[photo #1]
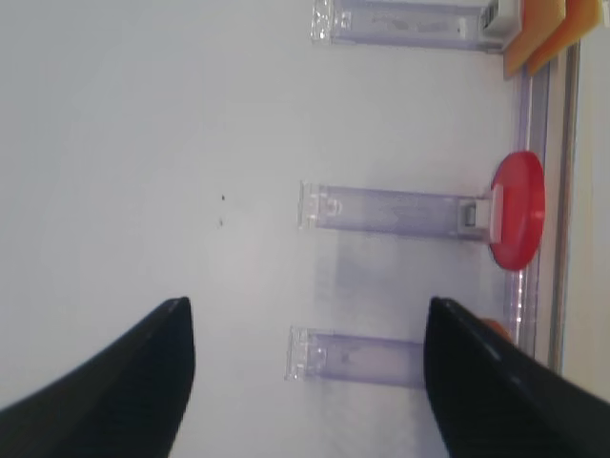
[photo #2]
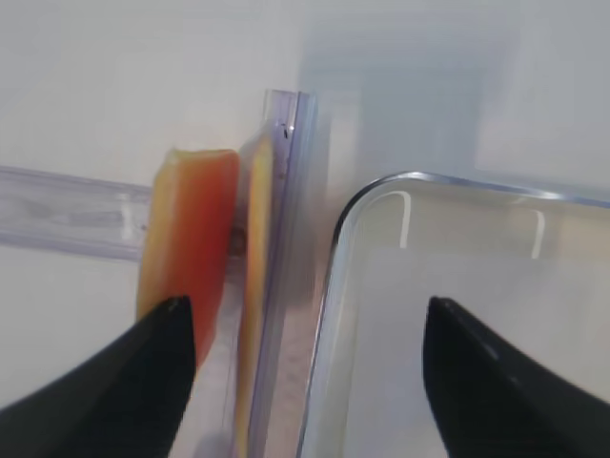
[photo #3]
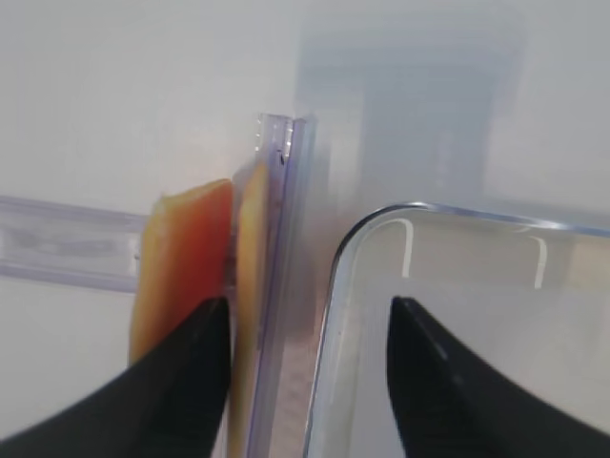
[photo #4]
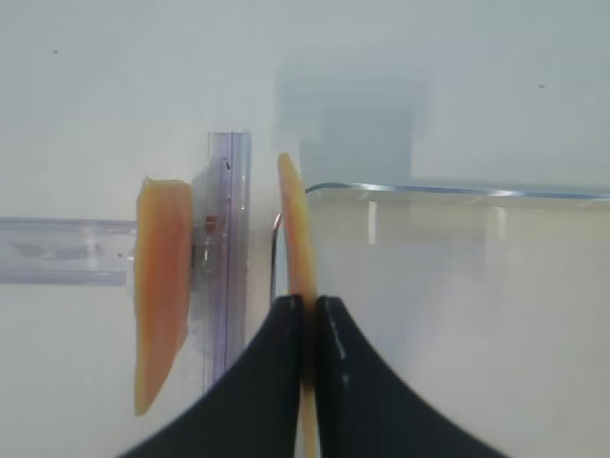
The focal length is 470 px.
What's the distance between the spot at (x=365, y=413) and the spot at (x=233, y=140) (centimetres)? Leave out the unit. 20.7
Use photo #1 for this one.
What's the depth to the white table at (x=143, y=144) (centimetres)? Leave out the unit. 38.5
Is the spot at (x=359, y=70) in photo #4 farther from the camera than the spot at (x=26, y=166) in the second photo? yes
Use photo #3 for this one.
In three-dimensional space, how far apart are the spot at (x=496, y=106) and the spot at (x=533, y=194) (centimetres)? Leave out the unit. 4.0
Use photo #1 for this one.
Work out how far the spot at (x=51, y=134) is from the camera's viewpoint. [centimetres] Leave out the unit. 39.0
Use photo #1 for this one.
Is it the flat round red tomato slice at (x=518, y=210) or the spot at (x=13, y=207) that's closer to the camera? flat round red tomato slice at (x=518, y=210)
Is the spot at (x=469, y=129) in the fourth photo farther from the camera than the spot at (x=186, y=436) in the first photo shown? no
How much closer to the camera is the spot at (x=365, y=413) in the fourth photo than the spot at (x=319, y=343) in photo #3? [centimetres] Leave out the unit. 14.3
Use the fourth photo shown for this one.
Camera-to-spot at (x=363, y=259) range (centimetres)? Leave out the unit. 27.4
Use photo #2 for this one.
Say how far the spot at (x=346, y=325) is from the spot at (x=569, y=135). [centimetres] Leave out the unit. 13.1
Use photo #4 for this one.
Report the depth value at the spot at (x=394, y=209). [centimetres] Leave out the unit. 27.2
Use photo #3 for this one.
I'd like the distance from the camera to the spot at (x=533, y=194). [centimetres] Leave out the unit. 19.7
